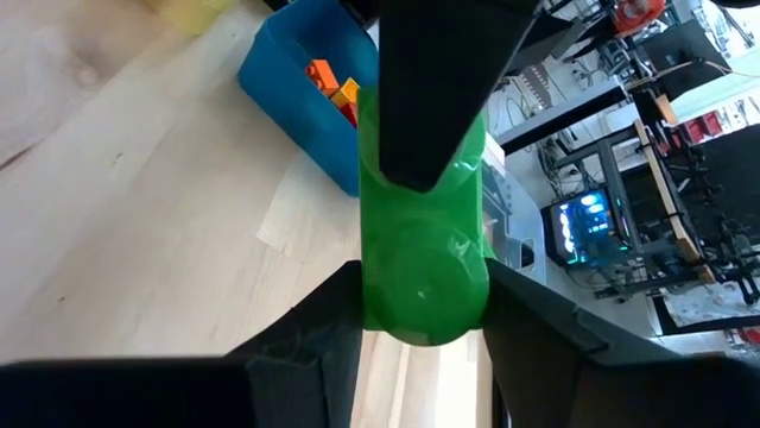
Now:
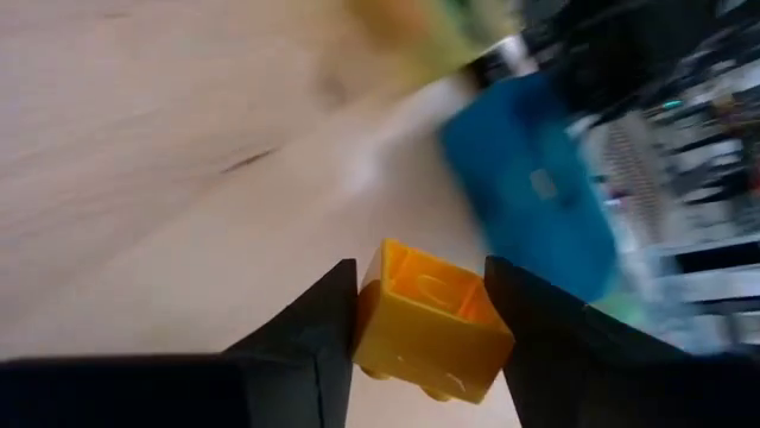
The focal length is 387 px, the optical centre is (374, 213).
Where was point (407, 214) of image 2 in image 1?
[215, 160]
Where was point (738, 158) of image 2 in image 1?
[598, 7]
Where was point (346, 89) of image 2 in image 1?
[110, 56]
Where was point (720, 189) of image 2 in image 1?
[590, 40]
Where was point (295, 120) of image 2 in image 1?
[54, 105]
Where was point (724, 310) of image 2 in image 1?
[603, 149]
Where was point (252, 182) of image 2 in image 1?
[20, 179]
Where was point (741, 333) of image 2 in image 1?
[615, 164]
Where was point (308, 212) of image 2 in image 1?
[96, 189]
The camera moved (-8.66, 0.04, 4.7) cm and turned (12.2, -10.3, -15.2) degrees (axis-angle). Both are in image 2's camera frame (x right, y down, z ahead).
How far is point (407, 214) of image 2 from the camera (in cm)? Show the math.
Match in image 1: (215, 160)
Lens distortion: small
Without the rotation = (215, 160) rotated by (-12.2, 10.3, 15.2) degrees = (300, 214)
Disparity in x = 300 − 407 = -107 px
Pixels from centre = 300 − 374 = -74 px
Depth = (focal length × move right − pixels from centre × move ahead) / disparity = (387 × (-8.66) − (-74) × 4.7) / (-107) = (-3351.42 − (-347.8)) / (-107) = -3003.62 / (-107) = 28.1 cm
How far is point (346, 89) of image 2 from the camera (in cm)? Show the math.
Match in image 1: (110, 56)
Lens distortion: small
Without the rotation = (110, 56) rotated by (-12.2, 10.3, 15.2) degrees = (246, 109)
Disparity in x = 246 − 346 = -100 px
Pixels from centre = 246 − 374 = -128 px
Depth = (focal length × move right − pixels from centre × move ahead) / disparity = (387 × (-8.66) − (-128) × 4.7) / (-100) = (-3351.42 − (-601.6)) / (-100) = -2749.82 / (-100) = 27.5 cm
